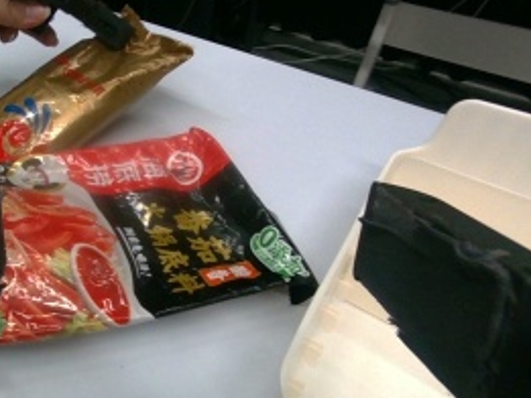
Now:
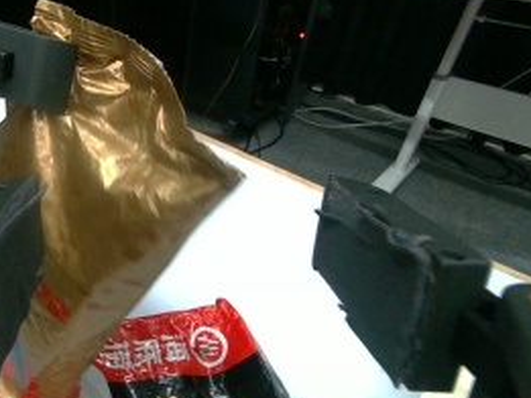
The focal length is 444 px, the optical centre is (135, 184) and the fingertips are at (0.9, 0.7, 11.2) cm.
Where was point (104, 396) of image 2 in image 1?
[87, 202]
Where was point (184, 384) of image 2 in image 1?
[163, 195]
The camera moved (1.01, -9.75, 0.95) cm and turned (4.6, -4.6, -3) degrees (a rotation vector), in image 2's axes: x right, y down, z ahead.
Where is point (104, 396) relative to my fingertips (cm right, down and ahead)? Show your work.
Same point in image 1: (87, 202)
Lens distortion: small
Corrected for the turn = (87, 202) rotated by (-4.6, 4.6, 3) degrees = (121, 236)
Shift in y = 236 - 396 = -160 px
Pixels from centre = 236 - 184 = 52 px
Depth = (focal length * move down - pixels from centre * move ahead) / shift = (444 * (-9.75) - 52 * 0.95) / (-160) = (-4329 - 49.4) / (-160) = -4378.4 / (-160) = 27.4 cm
Right of the camera ~ -1.9 cm
Down from the camera ~ 13.3 cm
From the fingertips = (right, down, depth) - fingertips = (-1.9, 13.3, 27.4) - (0.9, 0.7, 11.2) = (-2.8, 12.6, 16.2) cm
Between the fingers? no
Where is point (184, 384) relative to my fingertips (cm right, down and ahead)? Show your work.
Same point in image 1: (163, 195)
Lens distortion: small
Corrected for the turn = (163, 195) rotated by (-4.6, 4.6, 3) degrees = (198, 233)
Shift in y = 233 - 384 = -151 px
Pixels from centre = 233 - 184 = 49 px
Depth = (focal length * move down - pixels from centre * move ahead) / shift = (444 * (-9.75) - 49 * 0.95) / (-151) = (-4329 - 46.55) / (-151) = -4375.55 / (-151) = 29.0 cm
Right of the camera = (x - centre x) * depth / focal length = (184 - 135) * 29.0 / 444 = 3.2 cm
Down from the camera = (y - centre y) * depth / focal length = (384 - 184) * 29.0 / 444 = 13.1 cm
From the fingertips = (right, down, depth) - fingertips = (3.2, 13.1, 29.0) - (0.9, 0.7, 11.2) = (2.3, 12.4, 17.8) cm
Between the fingers? no
